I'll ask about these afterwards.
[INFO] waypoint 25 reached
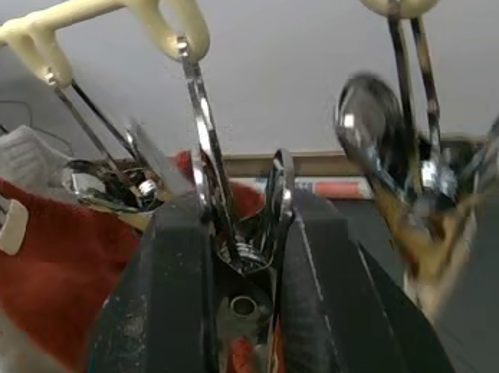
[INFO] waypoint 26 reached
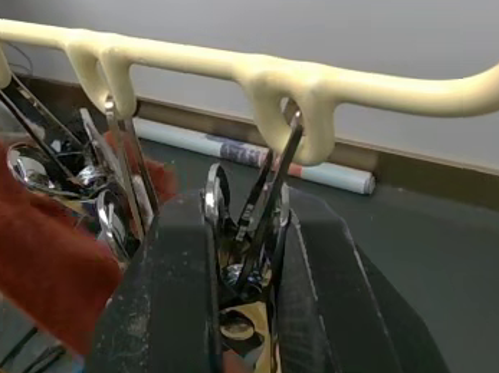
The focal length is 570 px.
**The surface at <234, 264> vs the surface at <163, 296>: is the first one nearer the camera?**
nope

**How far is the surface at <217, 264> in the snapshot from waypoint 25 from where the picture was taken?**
roughly 3.7 inches

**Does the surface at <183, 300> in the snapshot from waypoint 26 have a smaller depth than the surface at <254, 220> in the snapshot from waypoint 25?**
yep

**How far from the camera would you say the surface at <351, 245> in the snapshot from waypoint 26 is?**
roughly 3.2 inches

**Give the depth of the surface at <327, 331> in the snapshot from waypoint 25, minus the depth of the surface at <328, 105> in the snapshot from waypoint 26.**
-0.8 inches

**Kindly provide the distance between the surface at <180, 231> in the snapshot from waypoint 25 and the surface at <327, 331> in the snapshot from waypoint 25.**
roughly 1.0 inches

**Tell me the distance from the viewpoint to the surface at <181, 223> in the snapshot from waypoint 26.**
roughly 3.2 inches

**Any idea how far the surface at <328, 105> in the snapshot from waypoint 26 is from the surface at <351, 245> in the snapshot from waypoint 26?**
roughly 0.9 inches

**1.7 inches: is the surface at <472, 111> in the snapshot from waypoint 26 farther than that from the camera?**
yep

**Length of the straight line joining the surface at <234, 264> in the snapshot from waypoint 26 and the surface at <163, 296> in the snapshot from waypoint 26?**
roughly 1.0 inches

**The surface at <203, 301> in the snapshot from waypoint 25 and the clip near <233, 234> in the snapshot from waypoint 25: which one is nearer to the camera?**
the surface at <203, 301> in the snapshot from waypoint 25

